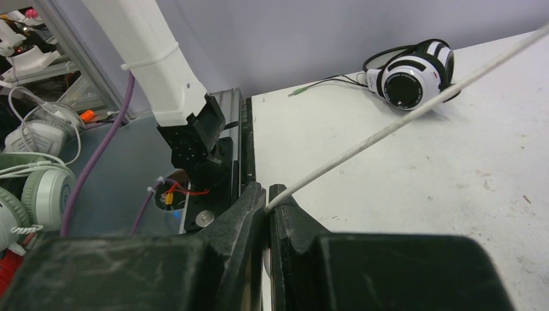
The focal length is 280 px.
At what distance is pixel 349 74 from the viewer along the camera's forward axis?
2.107 ft

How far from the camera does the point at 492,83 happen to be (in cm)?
51.9

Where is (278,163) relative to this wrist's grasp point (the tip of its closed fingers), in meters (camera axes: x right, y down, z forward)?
(0.013, -0.003, 0.339)

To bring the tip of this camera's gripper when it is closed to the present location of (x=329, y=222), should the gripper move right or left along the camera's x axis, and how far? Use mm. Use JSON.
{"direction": "right", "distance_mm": 82}

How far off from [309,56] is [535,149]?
0.44 meters

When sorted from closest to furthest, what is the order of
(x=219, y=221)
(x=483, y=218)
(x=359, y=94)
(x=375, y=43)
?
(x=219, y=221) < (x=483, y=218) < (x=359, y=94) < (x=375, y=43)

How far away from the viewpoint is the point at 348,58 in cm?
65.8

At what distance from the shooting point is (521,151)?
401mm

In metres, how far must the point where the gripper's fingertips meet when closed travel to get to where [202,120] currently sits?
0.26

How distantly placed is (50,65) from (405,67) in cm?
125.8

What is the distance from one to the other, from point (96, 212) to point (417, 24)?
29.62 inches

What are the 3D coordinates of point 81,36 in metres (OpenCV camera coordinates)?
(-0.387, -0.240, 0.564)

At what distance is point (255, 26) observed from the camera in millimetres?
598

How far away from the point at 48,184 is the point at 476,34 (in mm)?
905

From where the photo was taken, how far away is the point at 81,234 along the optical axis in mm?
463

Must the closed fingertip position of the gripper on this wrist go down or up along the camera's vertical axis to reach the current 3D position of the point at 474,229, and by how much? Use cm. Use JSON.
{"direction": "down", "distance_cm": 7.2}

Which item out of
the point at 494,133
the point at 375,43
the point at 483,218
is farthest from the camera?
the point at 375,43

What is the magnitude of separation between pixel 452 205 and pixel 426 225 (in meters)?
0.05

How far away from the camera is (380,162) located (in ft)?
1.45

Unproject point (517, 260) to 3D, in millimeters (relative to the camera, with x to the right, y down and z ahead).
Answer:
(268, 115, 303)

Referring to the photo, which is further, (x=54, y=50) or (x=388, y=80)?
(x=54, y=50)

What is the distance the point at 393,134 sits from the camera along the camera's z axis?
18.88 inches

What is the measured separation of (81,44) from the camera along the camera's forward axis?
1.856 feet

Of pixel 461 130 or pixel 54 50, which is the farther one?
pixel 54 50

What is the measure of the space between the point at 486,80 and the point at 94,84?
2.676 feet

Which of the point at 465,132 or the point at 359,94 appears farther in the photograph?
the point at 359,94

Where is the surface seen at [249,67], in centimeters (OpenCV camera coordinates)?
(-5.4, -20.5, 66.1)
